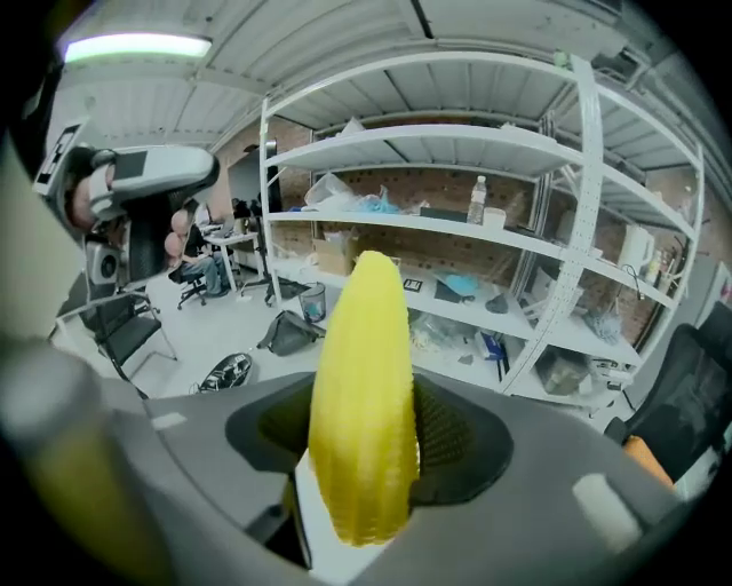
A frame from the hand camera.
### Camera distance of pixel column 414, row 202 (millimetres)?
1263

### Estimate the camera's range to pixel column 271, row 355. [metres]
1.218

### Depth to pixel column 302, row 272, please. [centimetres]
123.4

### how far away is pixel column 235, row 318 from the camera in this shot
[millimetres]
1572

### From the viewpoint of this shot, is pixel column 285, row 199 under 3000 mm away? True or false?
true

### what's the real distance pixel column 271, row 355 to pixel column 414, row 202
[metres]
1.668

